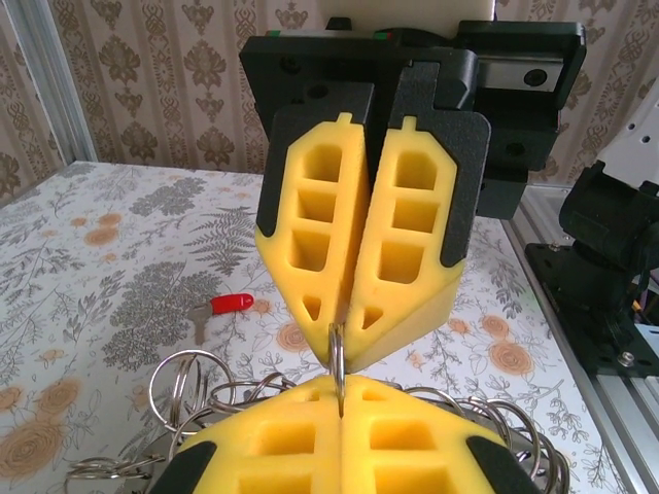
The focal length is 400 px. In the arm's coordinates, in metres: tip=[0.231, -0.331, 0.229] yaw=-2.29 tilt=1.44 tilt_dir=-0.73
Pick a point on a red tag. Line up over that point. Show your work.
Red tag: at (222, 304)
Going straight down, the gripper lands: below the image
Offset right in the image: about -0.113 m
Offset up in the image: about 0.251 m
Image right, in the arm's axes = (cos(yaw), sin(yaw)) = (cos(-2.29), sin(-2.29)) = (-0.659, -0.752)
Image up, in the arm's axes = (-sin(yaw), cos(yaw)) = (0.752, -0.659)
Move = offset right * image right + offset up * image up = -0.113 * (-0.659, -0.752) + 0.251 * (0.752, -0.659) = (0.263, -0.080) m
Target = tip + move = (0.231, -0.331) + (0.263, -0.080) = (0.494, -0.411) m
Distance to move = sqrt(0.263^2 + (-0.080)^2) = 0.275 m
Lined up to begin with (within 0.02 m)? 0.275 >= 0.02, so no
